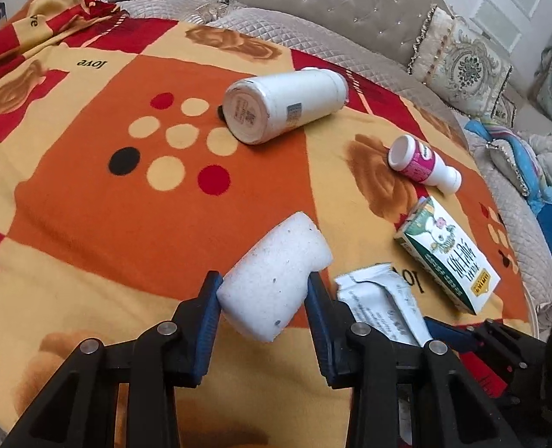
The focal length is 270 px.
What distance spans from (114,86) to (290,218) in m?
0.293

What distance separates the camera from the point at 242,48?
40.5 centimetres

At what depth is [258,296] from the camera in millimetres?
98

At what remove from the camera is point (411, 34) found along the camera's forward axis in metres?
1.096

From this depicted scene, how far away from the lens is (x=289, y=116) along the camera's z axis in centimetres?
23.3

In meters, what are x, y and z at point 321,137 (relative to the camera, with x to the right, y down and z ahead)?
(0.056, -0.103, 0.303)

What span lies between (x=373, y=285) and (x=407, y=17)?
5.360 ft

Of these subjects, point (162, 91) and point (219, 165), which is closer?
point (219, 165)

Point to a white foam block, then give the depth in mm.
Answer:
(275, 275), 104 mm

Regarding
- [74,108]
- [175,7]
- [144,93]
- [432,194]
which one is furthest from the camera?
[175,7]

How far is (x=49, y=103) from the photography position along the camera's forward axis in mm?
203

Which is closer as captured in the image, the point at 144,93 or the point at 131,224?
the point at 131,224

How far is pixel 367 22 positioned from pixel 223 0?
0.860m

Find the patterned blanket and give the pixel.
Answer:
(94, 215)

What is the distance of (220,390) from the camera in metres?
0.132

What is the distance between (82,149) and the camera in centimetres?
19.0

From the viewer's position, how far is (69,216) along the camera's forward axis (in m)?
0.155

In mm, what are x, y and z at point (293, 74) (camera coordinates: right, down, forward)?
(20, -157, 248)

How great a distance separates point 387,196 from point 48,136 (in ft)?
1.226
